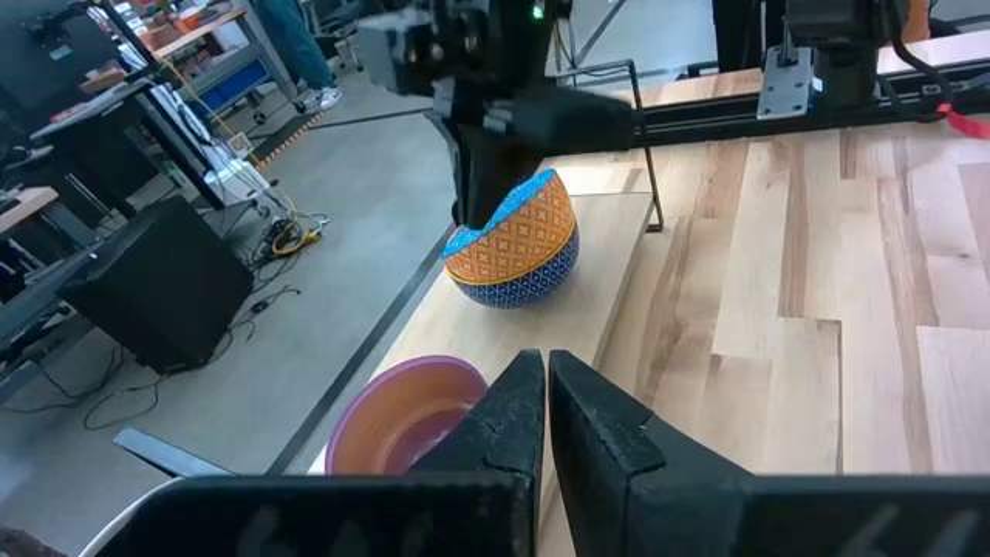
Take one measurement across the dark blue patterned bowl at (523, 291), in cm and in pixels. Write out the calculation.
Actual size ≈ 9.6 cm
Opposite edges: (471, 299), (577, 255)
Apparent size = √((577 - 471)² + (299 - 255)²) = 115 px
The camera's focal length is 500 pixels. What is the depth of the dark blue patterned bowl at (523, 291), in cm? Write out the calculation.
Depth = focal length · actual size / apparent size = 500 · 9.6 / 115 = 41.7 cm
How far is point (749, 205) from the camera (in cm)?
50.6
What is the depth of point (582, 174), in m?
0.655
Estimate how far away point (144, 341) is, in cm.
218.3
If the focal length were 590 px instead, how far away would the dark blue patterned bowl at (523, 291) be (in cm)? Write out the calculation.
Depth = focal length · actual size / apparent size = 590 · 9.6 / 115 = 49.3 cm
